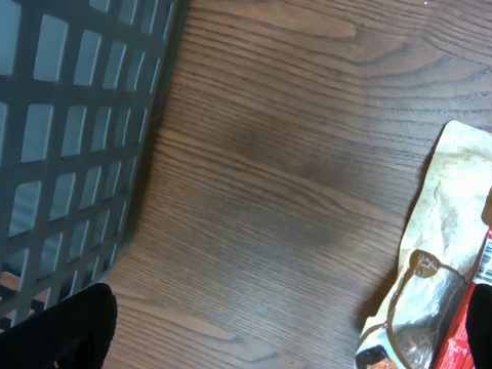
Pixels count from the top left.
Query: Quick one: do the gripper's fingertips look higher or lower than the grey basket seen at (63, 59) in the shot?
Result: Lower.
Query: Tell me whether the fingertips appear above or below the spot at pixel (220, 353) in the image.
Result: Above.
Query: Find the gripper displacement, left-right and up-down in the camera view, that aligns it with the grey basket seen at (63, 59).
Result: 9.3 centimeters left; 5.9 centimeters up.
